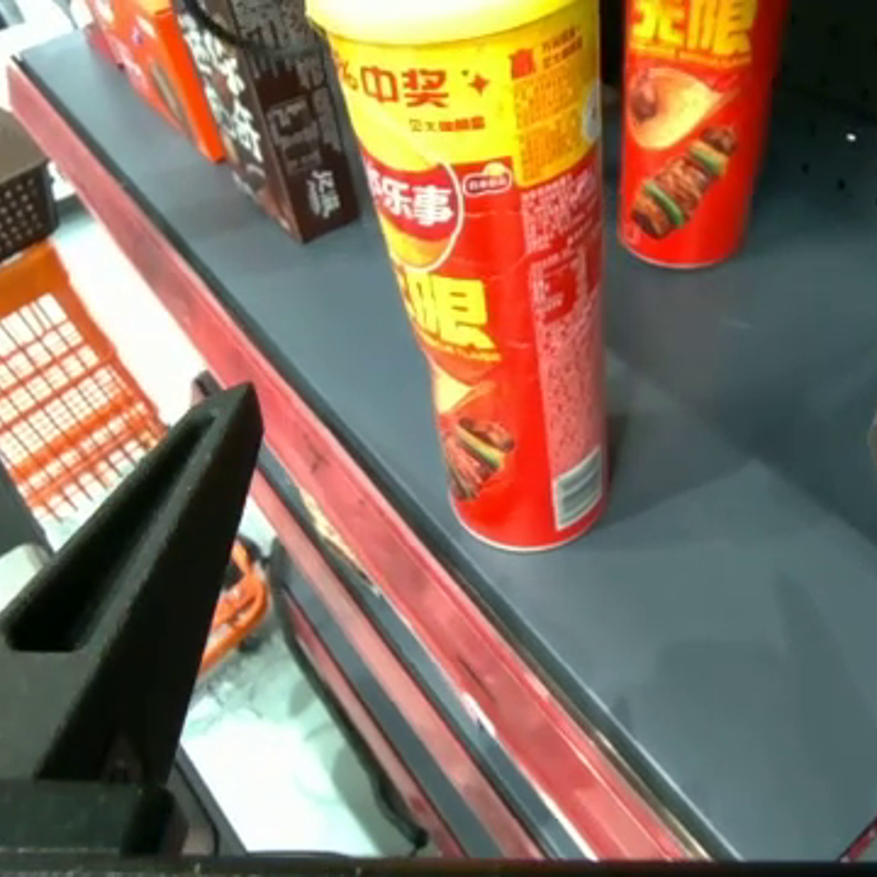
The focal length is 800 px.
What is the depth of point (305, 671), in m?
1.21
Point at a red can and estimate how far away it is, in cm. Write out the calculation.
Position in the image: (700, 71)
Endpoints: (624, 128), (762, 135)
Size in pixels = sqrt((762 - 624)**2 + (135 - 128)**2) = 138 px
Actual size ~ 6.5 cm
Distance = focal length * actual size / size in pixels = 800 * 6.5 / 138 = 37.7 cm
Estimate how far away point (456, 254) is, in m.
0.23
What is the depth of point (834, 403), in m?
0.36
